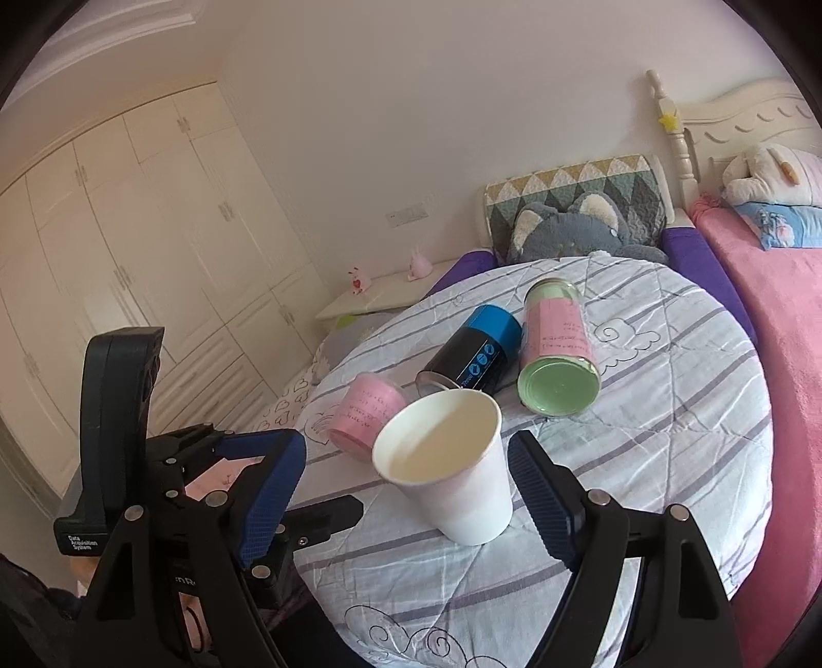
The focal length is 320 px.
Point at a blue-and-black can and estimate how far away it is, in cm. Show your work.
Pixel: (472, 360)
Opposite edges: (448, 339), (497, 383)
Span in pixels = sqrt((497 - 448)**2 + (383 - 339)**2) = 66 px
Actual span ~ 6.0 cm
Distance = focal length * actual span / span in pixels = 320 * 6.0 / 66 = 29.1 cm
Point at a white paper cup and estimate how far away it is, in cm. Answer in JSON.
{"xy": [441, 448], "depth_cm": 18.5}
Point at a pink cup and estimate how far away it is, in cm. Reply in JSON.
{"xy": [372, 400], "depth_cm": 28.5}
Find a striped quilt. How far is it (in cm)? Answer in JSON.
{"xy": [657, 418], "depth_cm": 17.5}
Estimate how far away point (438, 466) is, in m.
0.178
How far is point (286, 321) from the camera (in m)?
2.018
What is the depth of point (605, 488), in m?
0.160
